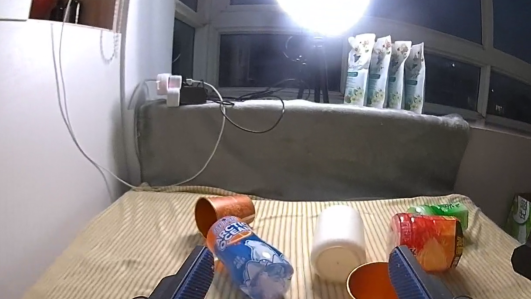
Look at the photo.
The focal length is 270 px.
Q: Using the wrist camera's axes, express the position of the white jar at (337, 242) relative to the blue bottle at (250, 262) as left/right, up/down and forward/back distances.
A: 9.8 cm right, then 1.2 cm up, then 4.0 cm forward
Q: Based on the photo, is the white jar narrow enough to grip with fingers that open to 4 cm?
A: no
